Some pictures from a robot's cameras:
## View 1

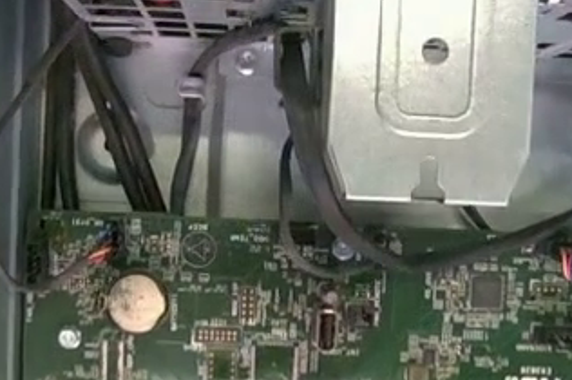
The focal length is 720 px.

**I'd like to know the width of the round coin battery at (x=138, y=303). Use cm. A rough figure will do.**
2

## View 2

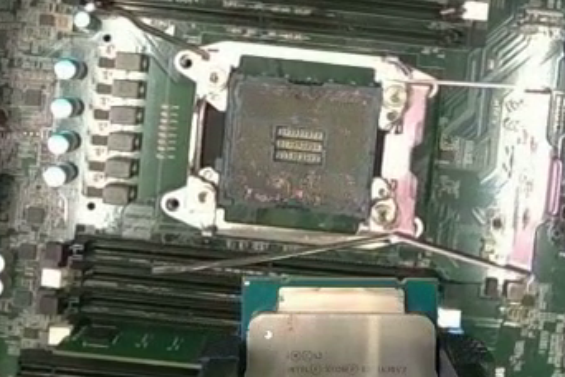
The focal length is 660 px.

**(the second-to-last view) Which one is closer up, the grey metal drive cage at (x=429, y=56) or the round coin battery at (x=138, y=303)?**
grey metal drive cage

